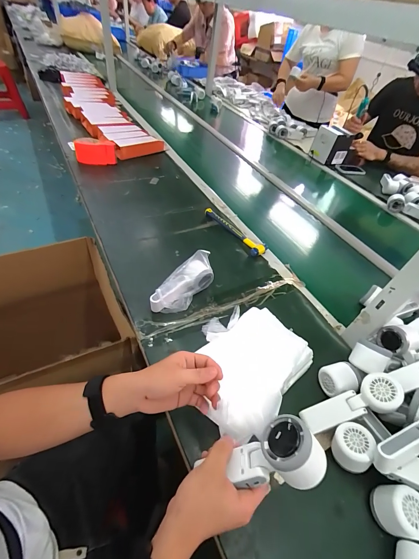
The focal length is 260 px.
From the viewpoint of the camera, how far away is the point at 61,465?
541mm

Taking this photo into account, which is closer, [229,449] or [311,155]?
[229,449]

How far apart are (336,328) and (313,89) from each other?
1.602 metres

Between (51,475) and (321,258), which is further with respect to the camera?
(321,258)

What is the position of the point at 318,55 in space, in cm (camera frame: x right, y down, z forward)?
(63.5, -129.9, 153.6)

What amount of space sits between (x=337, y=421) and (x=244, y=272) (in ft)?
1.310

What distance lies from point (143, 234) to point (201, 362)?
50.7 centimetres

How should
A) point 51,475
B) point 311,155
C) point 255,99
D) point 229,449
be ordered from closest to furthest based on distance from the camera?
point 229,449, point 51,475, point 311,155, point 255,99

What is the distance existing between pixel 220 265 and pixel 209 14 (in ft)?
7.899

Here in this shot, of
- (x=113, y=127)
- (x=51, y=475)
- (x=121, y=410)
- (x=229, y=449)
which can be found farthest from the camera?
(x=113, y=127)

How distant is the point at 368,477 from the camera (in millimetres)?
413

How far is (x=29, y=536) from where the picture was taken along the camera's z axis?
1.280 feet

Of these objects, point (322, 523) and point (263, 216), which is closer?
point (322, 523)

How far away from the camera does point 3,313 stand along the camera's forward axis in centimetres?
89.8

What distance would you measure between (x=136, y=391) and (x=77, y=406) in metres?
0.099

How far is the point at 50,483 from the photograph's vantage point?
0.516m

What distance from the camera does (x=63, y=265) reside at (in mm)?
908

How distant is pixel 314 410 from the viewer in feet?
1.512

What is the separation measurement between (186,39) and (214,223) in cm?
229.0

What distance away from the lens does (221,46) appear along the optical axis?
77.70 inches

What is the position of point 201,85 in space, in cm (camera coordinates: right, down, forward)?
(-5.9, -146.8, 200.7)

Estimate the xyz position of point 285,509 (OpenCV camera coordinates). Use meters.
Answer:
(0.110, 0.335, 0.385)

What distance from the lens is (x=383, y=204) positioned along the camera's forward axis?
109.4 centimetres
